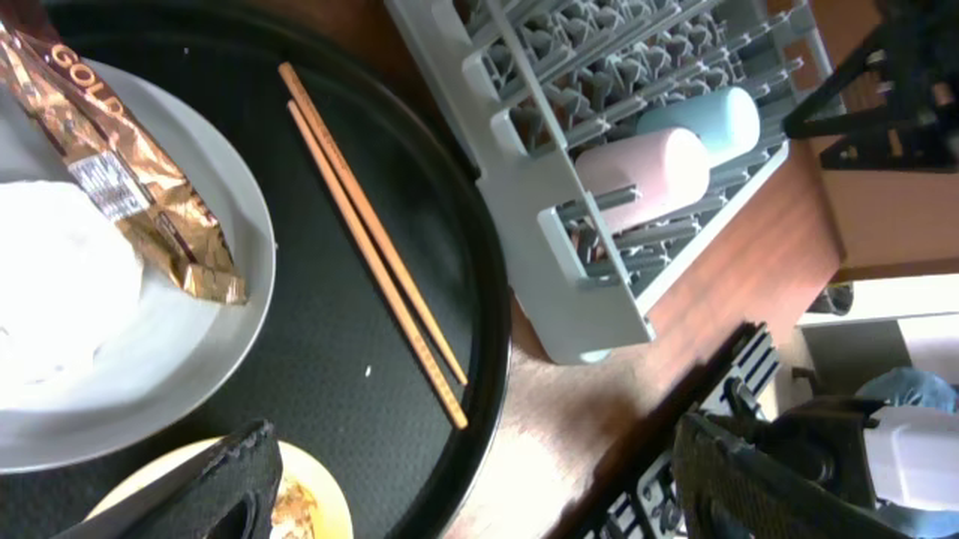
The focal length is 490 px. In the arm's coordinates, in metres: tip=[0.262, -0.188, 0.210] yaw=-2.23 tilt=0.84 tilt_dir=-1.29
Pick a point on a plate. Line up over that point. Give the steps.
Plate: at (171, 358)
Where the gripper would land: (266, 388)
Gap right in the image ≈ -0.048 m
Gap up in the image ≈ 0.016 m
Image right, in the arm's axes = (cos(yaw), sin(yaw)) = (cos(-2.23), sin(-2.23)) = (-0.612, -0.790)
Image up, in the arm's axes = (-sin(yaw), cos(yaw)) = (0.790, -0.612)
Move = gap right · image right + gap up · image up = -0.048 · (-0.612, -0.790) + 0.016 · (0.790, -0.612) = (0.042, 0.028) m
New position = tip + move = (0.262, -0.188) + (0.042, 0.028) = (0.304, -0.160) m
Distance to move = √(0.042² + 0.028²) = 0.050 m
Already lined up (within 0.02 m)? 0.050 ≥ 0.02, so no
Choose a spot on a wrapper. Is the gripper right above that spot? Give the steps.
Wrapper: at (122, 166)
Where the gripper would land: (266, 388)
Gap right in the image ≈ -0.079 m
Gap up in the image ≈ 0.107 m
Image right, in the arm's axes = (cos(yaw), sin(yaw)) = (cos(-2.23), sin(-2.23)) = (-0.612, -0.790)
Image up, in the arm's axes = (-sin(yaw), cos(yaw)) = (0.790, -0.612)
Move = gap right · image right + gap up · image up = -0.079 · (-0.612, -0.790) + 0.107 · (0.790, -0.612) = (0.133, -0.003) m
New position = tip + move = (0.262, -0.188) + (0.133, -0.003) = (0.395, -0.191) m
Distance to move = √(0.133² + (-0.003)²) = 0.133 m
Lined up (within 0.02 m)? 0.133 ≥ 0.02, so no
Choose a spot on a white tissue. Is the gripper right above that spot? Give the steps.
White tissue: at (71, 267)
Where the gripper would land: (266, 388)
Gap right in the image ≈ -0.091 m
Gap up in the image ≈ 0.056 m
Image right, in the arm's axes = (cos(yaw), sin(yaw)) = (cos(-2.23), sin(-2.23)) = (-0.612, -0.790)
Image up, in the arm's axes = (-sin(yaw), cos(yaw)) = (0.790, -0.612)
Move = gap right · image right + gap up · image up = -0.091 · (-0.612, -0.790) + 0.056 · (0.790, -0.612) = (0.100, 0.038) m
New position = tip + move = (0.262, -0.188) + (0.100, 0.038) = (0.362, -0.150) m
Distance to move = √(0.100² + 0.038²) = 0.107 m
Lined up (within 0.02 m)? 0.107 ≥ 0.02, so no
